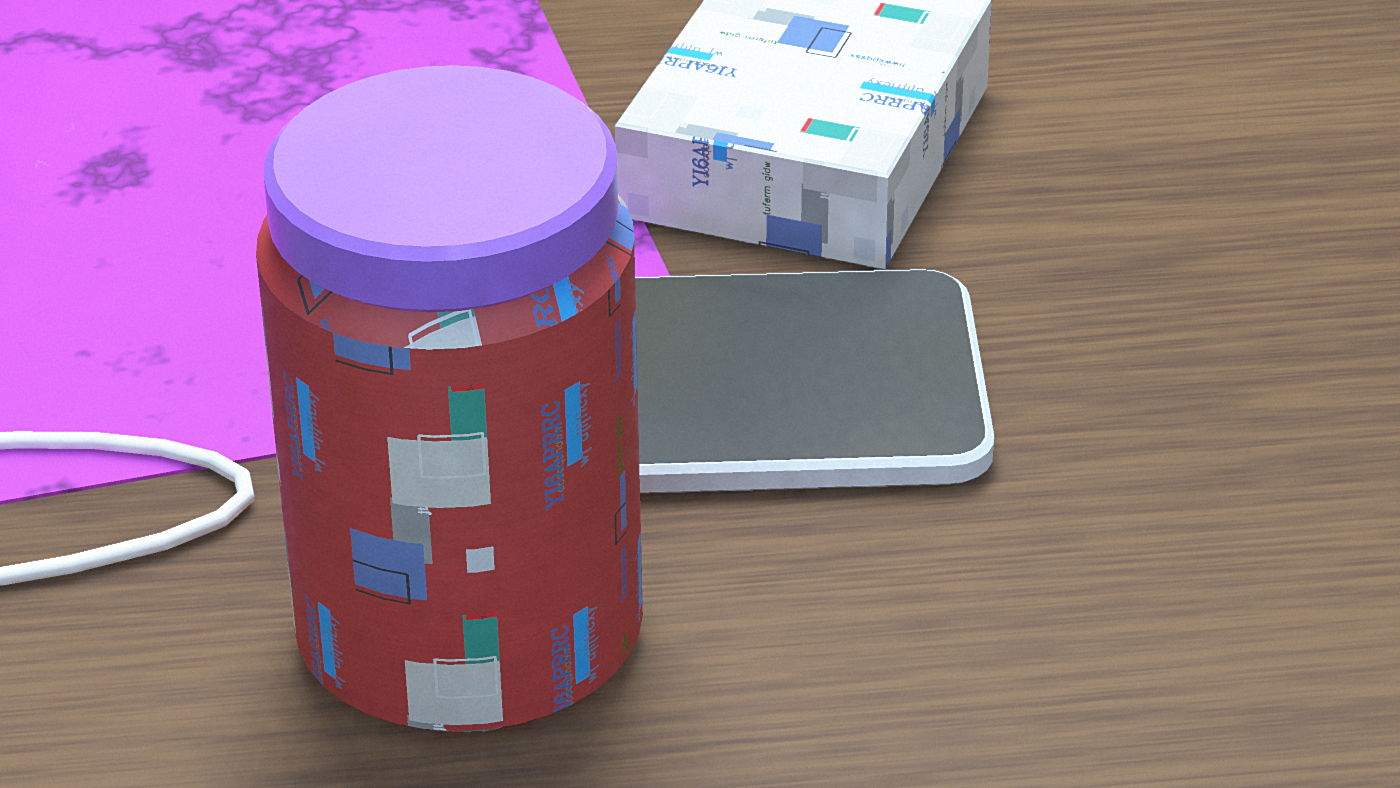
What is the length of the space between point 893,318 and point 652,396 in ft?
0.211

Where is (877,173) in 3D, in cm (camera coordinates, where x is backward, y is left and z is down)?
(-82.9, -4.3, -5.3)

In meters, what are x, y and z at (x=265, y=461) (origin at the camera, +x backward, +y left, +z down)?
(-0.787, 0.099, 0.015)

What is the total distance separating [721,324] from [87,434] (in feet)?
0.491

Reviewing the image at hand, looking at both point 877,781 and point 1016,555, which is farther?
point 1016,555

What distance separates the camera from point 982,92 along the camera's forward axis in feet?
2.976

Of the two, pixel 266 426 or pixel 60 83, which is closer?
pixel 266 426

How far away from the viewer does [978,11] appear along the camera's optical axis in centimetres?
88.9

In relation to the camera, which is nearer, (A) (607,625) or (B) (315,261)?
(B) (315,261)

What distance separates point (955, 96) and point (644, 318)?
11.6 cm

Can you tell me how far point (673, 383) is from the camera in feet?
2.607

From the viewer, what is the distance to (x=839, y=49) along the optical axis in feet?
2.868

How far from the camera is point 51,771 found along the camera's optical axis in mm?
705

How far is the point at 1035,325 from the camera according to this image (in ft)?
2.716

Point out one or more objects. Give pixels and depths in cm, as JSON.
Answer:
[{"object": "box", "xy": [804, 121], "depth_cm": 84.7}]

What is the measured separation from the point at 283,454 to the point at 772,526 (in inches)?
5.01

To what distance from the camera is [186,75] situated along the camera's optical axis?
3.020 ft

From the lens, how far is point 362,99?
68.1 cm
